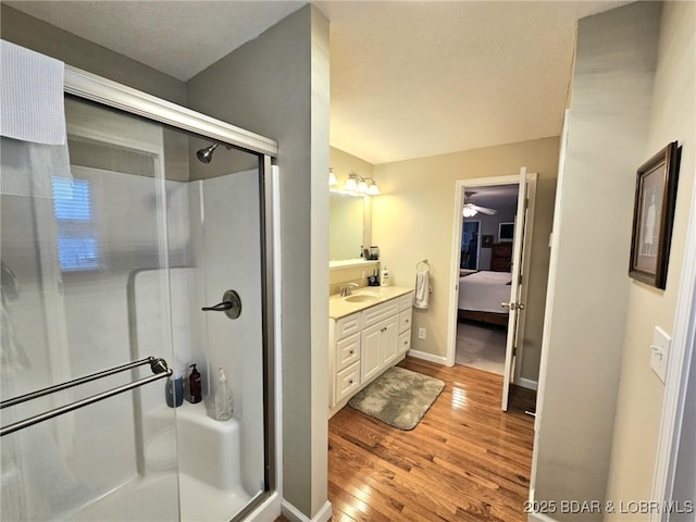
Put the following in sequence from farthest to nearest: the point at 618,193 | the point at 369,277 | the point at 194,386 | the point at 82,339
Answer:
the point at 369,277 → the point at 194,386 → the point at 82,339 → the point at 618,193

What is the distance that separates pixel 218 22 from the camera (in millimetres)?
1261

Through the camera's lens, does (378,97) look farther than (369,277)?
No

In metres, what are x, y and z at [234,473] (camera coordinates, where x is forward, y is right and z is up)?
(1.47, -0.62, -1.15)

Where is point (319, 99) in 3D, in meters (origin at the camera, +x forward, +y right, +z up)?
(1.19, -0.13, 0.71)

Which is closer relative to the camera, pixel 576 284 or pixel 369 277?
pixel 576 284

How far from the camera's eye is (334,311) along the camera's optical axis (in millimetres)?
2162

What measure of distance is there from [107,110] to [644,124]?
196 centimetres

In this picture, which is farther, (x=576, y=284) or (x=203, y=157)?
(x=203, y=157)

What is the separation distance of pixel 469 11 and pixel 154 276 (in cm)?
198

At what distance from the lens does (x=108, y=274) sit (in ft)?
4.52

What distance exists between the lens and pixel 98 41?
1.38 meters

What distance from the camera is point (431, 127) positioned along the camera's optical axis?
231 cm

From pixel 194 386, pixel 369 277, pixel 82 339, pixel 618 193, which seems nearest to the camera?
pixel 618 193

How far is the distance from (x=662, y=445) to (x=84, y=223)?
2.15m

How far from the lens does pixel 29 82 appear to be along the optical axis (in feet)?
2.31

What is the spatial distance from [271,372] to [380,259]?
92.9 inches

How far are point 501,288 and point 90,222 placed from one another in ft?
15.4

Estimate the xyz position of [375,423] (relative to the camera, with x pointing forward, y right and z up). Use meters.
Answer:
(2.10, 0.21, -1.26)

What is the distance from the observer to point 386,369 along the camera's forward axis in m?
2.88

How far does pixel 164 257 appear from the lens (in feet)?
5.14

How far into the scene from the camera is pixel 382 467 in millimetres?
1704

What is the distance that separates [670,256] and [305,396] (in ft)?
4.65
